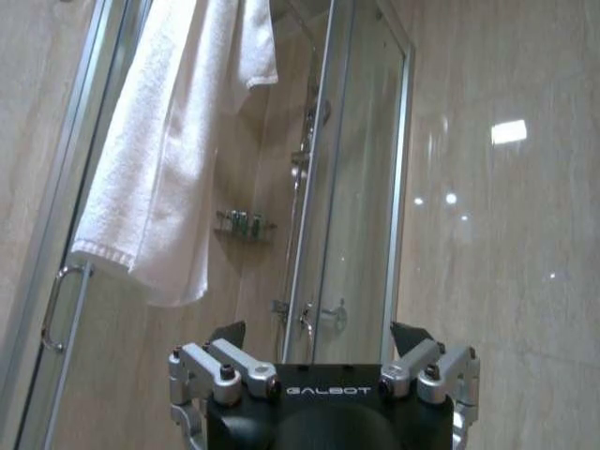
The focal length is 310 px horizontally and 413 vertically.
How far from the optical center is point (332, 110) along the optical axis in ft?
2.795

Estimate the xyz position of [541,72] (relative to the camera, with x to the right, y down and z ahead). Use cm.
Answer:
(71.1, -35.6, 91.3)

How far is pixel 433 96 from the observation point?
3.628ft

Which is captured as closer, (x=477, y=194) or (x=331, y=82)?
(x=331, y=82)

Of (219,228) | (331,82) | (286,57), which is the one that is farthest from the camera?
(286,57)

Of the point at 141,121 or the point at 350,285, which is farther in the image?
the point at 350,285

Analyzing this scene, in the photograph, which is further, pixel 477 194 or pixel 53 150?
pixel 53 150

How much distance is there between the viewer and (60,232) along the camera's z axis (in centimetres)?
101.6

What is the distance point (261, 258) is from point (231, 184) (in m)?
0.334

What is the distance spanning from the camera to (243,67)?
0.732 metres

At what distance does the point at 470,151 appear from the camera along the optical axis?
3.236 ft

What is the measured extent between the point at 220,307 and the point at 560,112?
4.707 ft

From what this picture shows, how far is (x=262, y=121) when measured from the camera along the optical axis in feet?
5.735

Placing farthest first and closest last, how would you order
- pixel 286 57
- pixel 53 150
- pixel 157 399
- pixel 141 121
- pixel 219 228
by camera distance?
pixel 286 57 > pixel 219 228 > pixel 157 399 > pixel 53 150 > pixel 141 121

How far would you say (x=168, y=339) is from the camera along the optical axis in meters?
1.340

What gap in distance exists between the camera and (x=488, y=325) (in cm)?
85.9

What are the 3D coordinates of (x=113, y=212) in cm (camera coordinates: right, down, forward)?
(-34.4, -2.5, 54.7)

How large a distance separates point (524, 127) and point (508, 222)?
0.226 meters

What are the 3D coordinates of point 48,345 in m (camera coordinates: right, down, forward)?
(-0.603, 0.203, 0.712)

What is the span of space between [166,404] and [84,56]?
3.599 feet

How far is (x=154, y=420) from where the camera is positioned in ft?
4.251

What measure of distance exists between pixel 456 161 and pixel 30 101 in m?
1.437

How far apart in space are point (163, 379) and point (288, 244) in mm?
704
